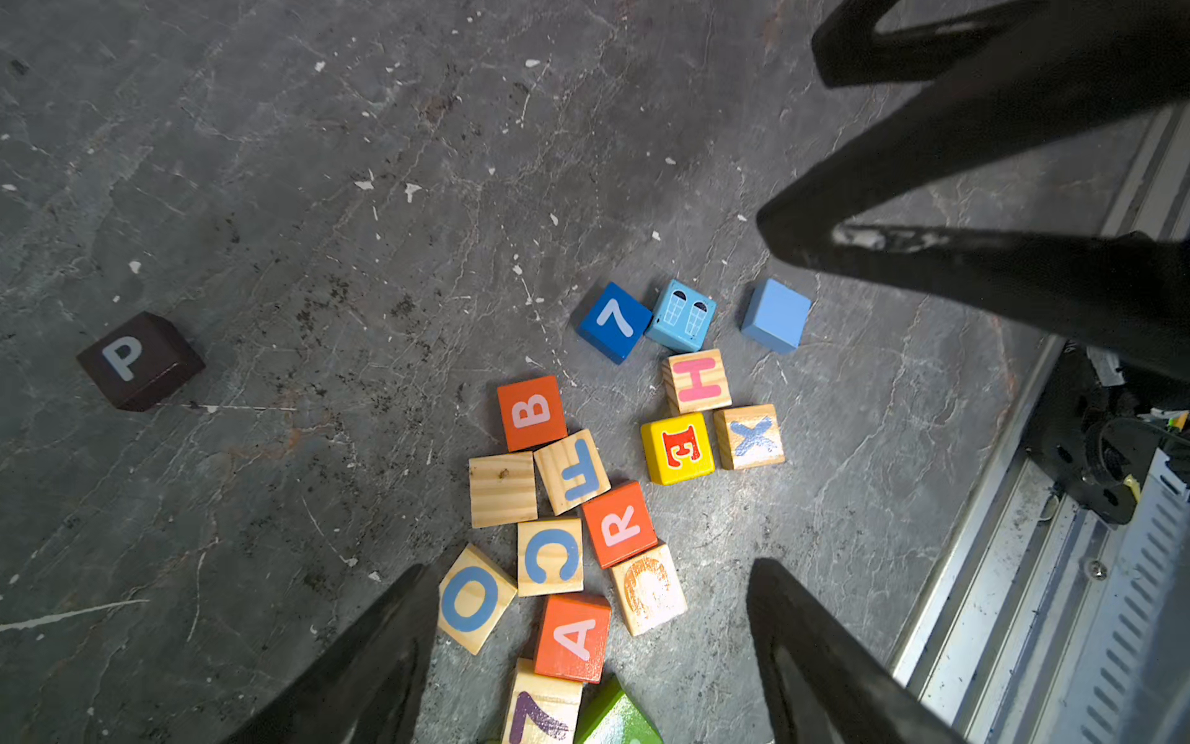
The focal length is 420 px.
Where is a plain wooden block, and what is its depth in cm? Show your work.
Location: (502, 478)
Edges: (470, 493), (535, 487)
Span in pixels = √((535 - 470)² + (493 - 487)²) = 65 px
Real span ≈ 2.9 cm
Distance = focal length · real span / span in pixels = 420 · 2.9 / 65 = 18.7 cm
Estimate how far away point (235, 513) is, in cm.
18.7
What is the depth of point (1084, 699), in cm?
22.7
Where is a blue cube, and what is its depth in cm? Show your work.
Location: (778, 311)
Edges: (762, 344), (791, 290)
Span in pixels = √((791 - 762)² + (344 - 290)²) = 61 px
Real span ≈ 3.4 cm
Distance = focal length · real span / span in pixels = 420 · 3.4 / 61 = 23.4 cm
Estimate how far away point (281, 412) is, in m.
0.198
